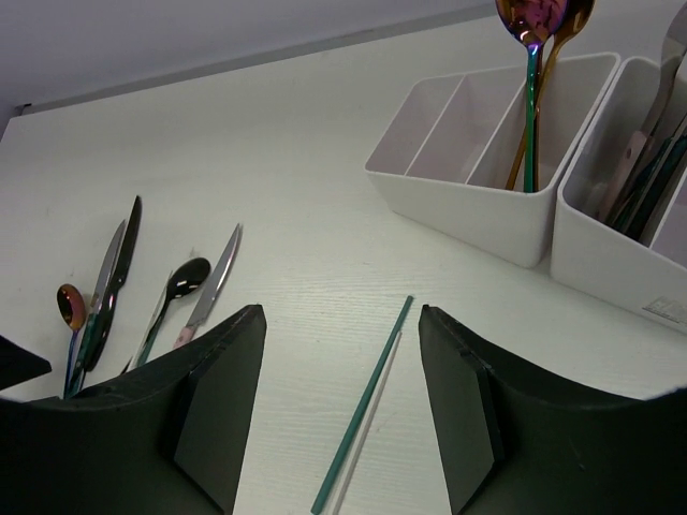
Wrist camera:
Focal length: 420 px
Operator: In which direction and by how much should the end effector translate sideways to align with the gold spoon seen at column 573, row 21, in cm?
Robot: right: 12.8 cm
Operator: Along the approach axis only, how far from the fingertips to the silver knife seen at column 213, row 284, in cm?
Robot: approximately 18.2 cm
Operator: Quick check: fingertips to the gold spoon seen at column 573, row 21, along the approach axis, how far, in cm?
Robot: approximately 16.8 cm
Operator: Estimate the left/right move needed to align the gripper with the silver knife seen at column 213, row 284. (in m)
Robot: left: 0.133 m
